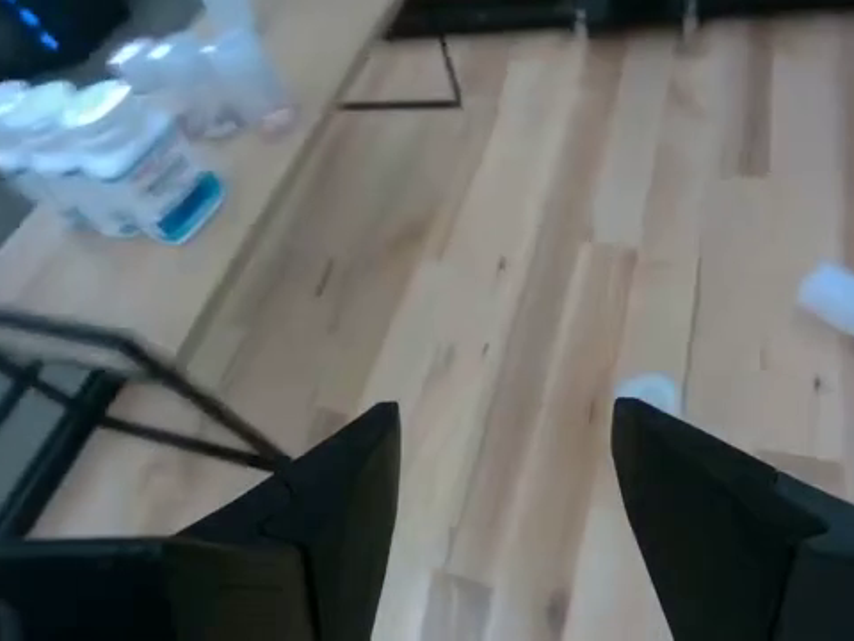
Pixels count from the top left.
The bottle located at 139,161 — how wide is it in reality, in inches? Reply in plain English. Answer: The bottle located at 139,161 measures 2.0 inches across.
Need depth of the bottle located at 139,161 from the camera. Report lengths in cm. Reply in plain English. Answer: Looking through the camera, the bottle located at 139,161 is about 30.3 centimetres away.
